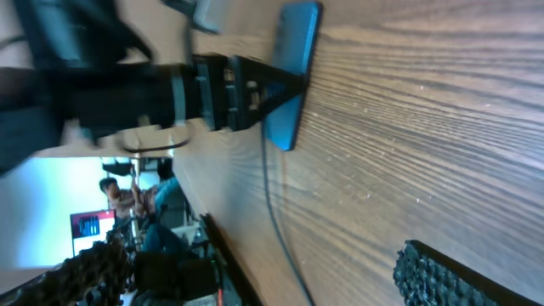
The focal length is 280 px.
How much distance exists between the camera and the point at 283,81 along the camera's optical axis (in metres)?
0.273

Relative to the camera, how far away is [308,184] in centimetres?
29.4

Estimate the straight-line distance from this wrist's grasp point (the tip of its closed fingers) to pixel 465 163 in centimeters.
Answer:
13.7

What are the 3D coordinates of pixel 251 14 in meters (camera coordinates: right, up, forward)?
(-0.027, 0.197, 0.396)

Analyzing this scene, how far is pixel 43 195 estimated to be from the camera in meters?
3.107

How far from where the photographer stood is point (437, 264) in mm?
77

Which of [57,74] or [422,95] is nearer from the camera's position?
[422,95]

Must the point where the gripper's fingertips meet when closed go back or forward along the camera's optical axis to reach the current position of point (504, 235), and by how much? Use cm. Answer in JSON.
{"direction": "forward", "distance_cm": 5.2}

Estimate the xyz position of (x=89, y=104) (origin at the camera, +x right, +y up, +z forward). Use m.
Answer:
(-0.149, 0.040, 0.227)

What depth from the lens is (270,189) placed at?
1.187 feet

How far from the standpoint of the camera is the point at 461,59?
0.534ft

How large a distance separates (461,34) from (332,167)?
141mm

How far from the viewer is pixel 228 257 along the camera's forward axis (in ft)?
1.576

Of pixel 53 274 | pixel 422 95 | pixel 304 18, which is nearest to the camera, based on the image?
pixel 53 274

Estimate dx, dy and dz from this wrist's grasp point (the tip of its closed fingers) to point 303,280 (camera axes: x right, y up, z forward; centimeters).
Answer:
(3.7, -10.9, 21.2)

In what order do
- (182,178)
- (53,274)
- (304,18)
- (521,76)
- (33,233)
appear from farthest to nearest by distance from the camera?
(33,233) → (182,178) → (304,18) → (521,76) → (53,274)

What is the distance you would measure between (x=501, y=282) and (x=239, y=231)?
360 mm

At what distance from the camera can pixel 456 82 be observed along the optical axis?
0.165 m

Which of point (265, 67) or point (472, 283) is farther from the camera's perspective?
point (265, 67)

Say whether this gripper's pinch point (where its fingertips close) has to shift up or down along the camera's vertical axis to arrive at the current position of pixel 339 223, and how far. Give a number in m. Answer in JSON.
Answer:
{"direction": "down", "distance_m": 0.031}

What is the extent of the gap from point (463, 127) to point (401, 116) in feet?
0.138

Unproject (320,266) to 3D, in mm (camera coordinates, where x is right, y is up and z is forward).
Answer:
(52, -116, 279)

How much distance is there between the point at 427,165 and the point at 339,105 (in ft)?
0.313

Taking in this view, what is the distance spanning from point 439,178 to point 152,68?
24.4cm

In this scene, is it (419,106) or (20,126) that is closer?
(419,106)

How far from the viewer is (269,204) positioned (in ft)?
1.198

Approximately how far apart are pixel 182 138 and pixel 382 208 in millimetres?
679
